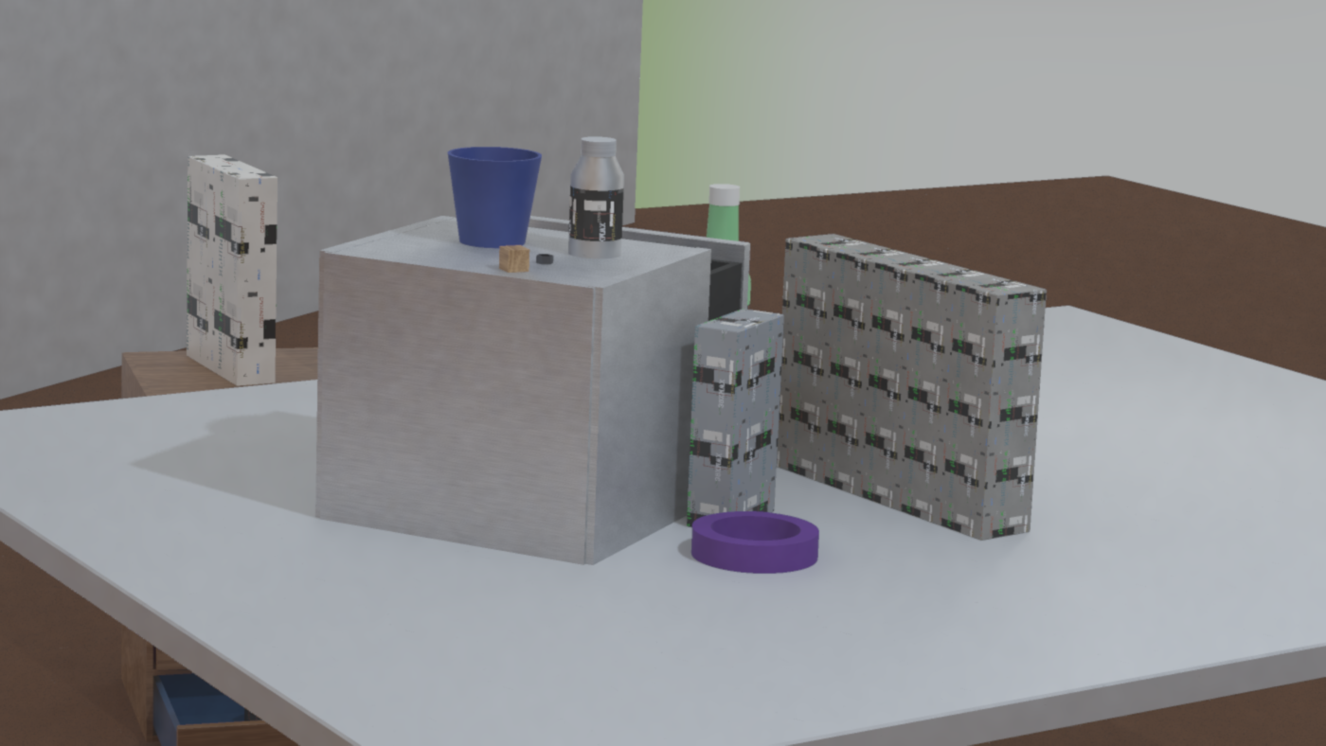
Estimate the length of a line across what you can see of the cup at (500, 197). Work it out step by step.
True size ~ 6.8 cm
Edge pixels: (454, 197), (533, 197)
Size in the image = 533 - 454 = 79 px
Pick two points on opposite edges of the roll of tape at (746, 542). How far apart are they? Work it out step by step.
True size ~ 10.6 cm
Edge pixels: (691, 542), (818, 542)
Size in the image = 818 - 691 = 127 px
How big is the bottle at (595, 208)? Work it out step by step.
True size ~ 10.2 cm
Edge pixels: (594, 258), (598, 138)
Size in the image = sqrt((598 - 594)**2 + (258 - 138)**2) = 120 px
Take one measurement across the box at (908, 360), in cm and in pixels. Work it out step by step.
True size ~ 22.8 cm
Edge pixels: (899, 510), (916, 255)
Size in the image = sqrt((916 - 899)**2 + (510 - 255)**2) = 256 px
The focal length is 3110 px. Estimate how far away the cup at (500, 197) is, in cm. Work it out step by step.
Distance = focal length * true size / size in the image = 3110 * 6.8 / 79 = 267.7 cm
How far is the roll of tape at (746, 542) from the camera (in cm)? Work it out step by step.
Distance = focal length * true size / size in the image = 3110 * 10.6 / 127 = 259.6 cm
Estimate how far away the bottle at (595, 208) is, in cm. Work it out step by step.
Distance = focal length * true size / size in the image = 3110 * 10.2 / 120 = 264.3 cm
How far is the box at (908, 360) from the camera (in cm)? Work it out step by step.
Distance = focal length * true size / size in the image = 3110 * 22.8 / 256 = 277.0 cm
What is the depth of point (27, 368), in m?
5.926
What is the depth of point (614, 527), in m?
2.602
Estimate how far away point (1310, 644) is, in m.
2.439
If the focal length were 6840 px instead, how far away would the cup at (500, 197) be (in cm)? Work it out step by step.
Distance = focal length * true size / size in the image = 6840 * 6.8 / 79 = 588.8 cm
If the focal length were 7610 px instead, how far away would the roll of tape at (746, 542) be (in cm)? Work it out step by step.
Distance = focal length * true size / size in the image = 7610 * 10.6 / 127 = 635.2 cm
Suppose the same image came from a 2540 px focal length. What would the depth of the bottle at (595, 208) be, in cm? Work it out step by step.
Distance = focal length * true size / size in the image = 2540 * 10.2 / 120 = 215.9 cm
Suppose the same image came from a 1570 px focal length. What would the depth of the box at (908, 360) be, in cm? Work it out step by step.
Distance = focal length * true size / size in the image = 1570 * 22.8 / 256 = 139.8 cm
